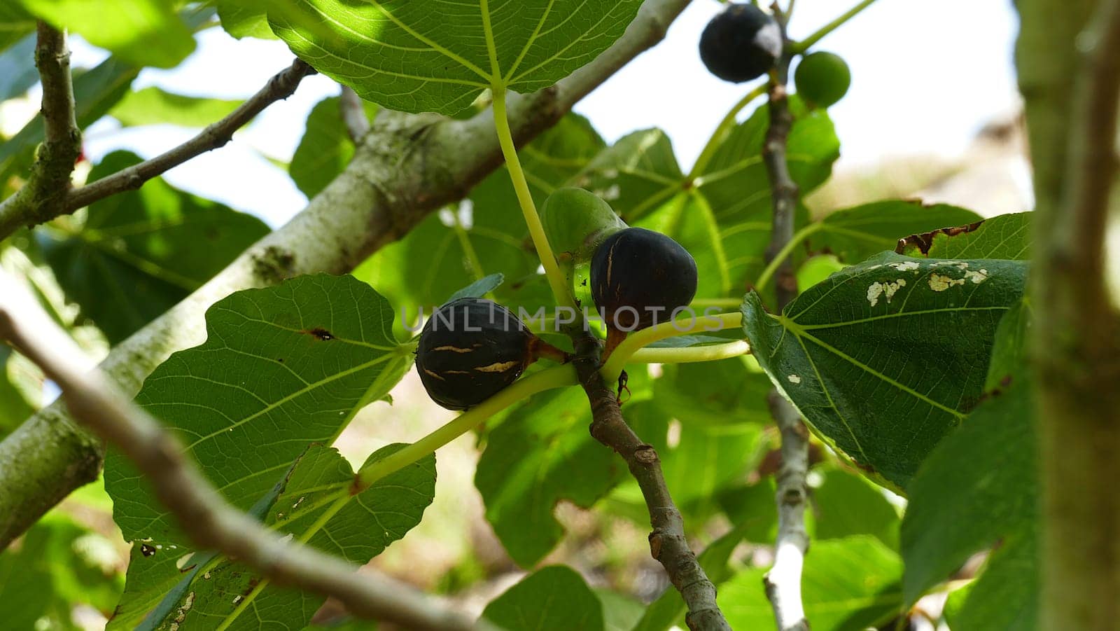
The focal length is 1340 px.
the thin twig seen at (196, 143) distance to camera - 47.1 cm
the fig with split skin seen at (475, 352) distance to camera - 44.2 cm
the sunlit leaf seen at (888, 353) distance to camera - 44.3 cm
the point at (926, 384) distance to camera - 42.4 cm
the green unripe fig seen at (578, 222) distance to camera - 47.2 cm
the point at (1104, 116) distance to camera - 24.3 cm
